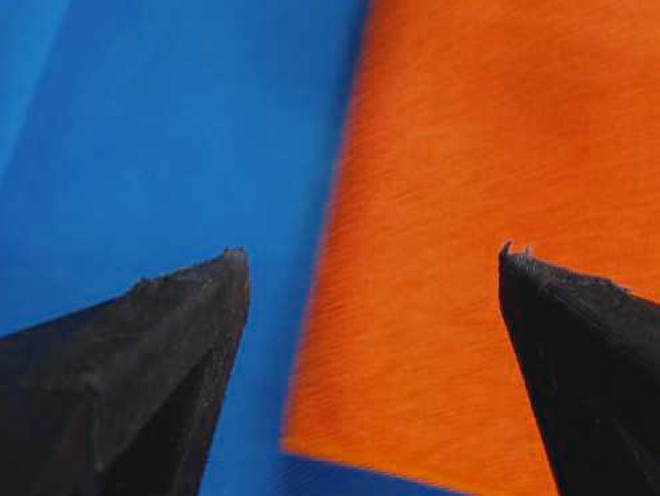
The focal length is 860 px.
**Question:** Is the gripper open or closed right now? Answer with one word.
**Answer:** open

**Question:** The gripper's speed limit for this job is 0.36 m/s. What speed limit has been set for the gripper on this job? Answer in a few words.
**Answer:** 0.36 m/s

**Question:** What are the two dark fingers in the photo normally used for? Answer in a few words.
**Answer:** gripping and picking things up

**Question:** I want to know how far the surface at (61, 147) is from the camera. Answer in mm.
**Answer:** 274 mm

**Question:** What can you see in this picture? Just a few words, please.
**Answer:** two black gripper fingers, orange and blue surfaces

